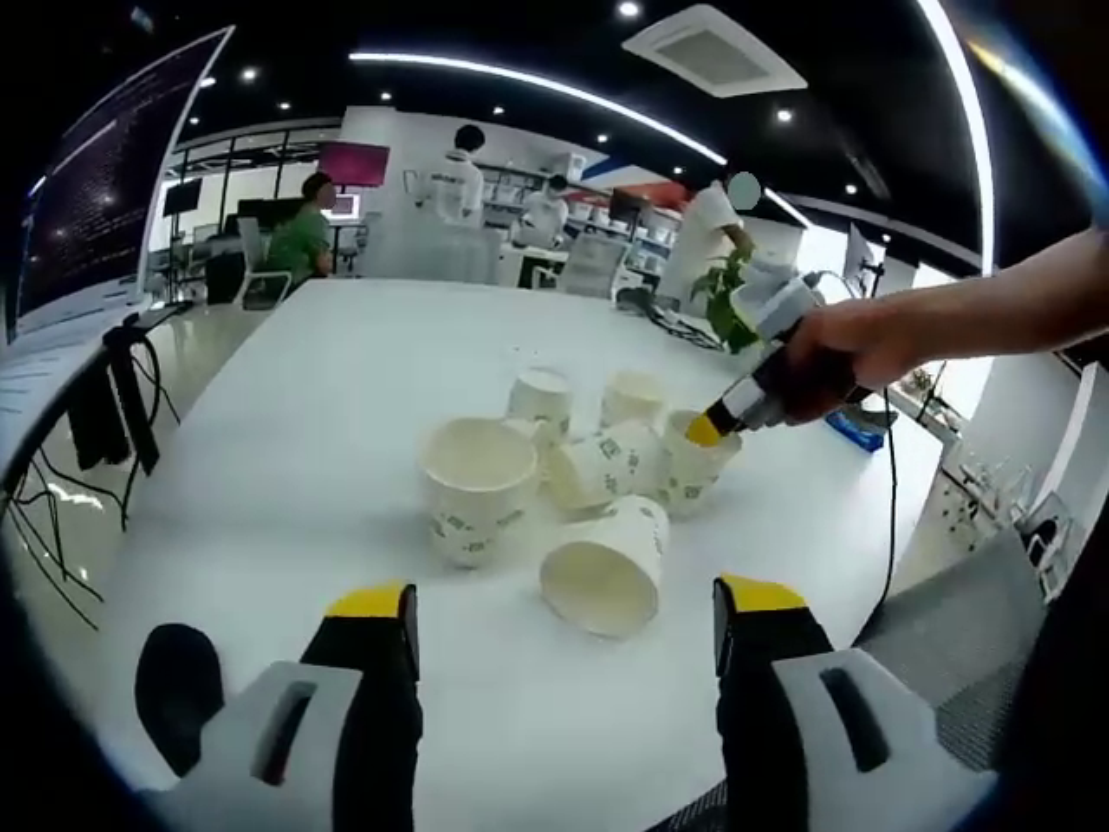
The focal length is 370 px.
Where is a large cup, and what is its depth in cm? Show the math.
Pixel: (479, 463)
Endpoints: (479, 420), (479, 564)
Size in pixels = 564 - 420 = 144 px
Actual size ≈ 9.6 cm
Distance = focal length · actual size / size in pixels = 370 · 9.6 / 144 = 24.7 cm
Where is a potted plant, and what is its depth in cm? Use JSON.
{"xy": [721, 278], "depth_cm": 80.5}
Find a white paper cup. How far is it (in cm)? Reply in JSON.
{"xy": [614, 602], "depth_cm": 22.0}
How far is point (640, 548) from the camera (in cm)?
19.4
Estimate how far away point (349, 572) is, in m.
0.197
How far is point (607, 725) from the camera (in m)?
0.148
